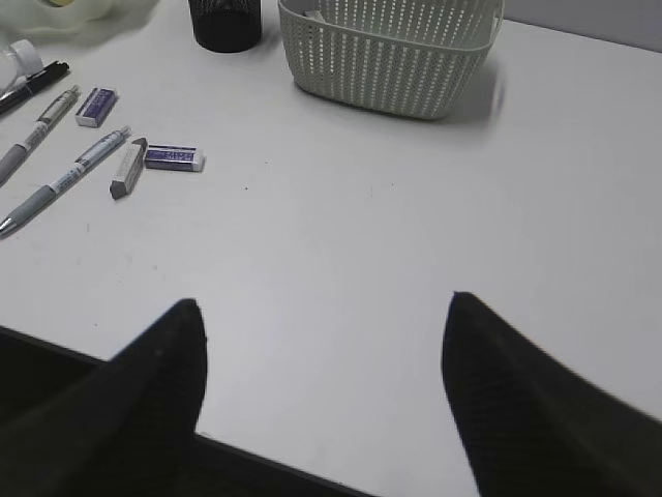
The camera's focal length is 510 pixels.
Would the gripper still be short of the basket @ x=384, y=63 after advancing 50 cm in the direction it points?
A) Yes B) No
B) No
Where does the basket sit laterally compared with the fingertips?
A) 5.8 cm to the left B) 5.8 cm to the right
B) 5.8 cm to the right
